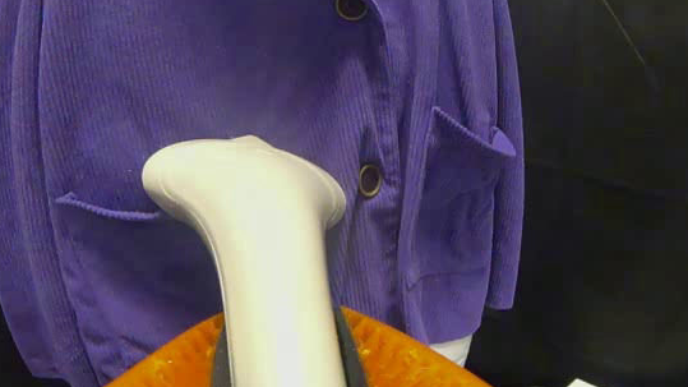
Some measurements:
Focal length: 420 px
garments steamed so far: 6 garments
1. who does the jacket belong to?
there's no way to tell who owns it from the photo.
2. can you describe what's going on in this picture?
a purple button-up jacket is hanging up against a dark backdrop. a white handheld device that looks like a garment steamer is held in front of it, with orange gripper fingers showing at the bottom.
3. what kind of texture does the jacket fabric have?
it has fine vertical ridges, like corduroy.
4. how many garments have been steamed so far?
6 garments
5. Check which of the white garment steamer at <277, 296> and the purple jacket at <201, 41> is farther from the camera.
The purple jacket
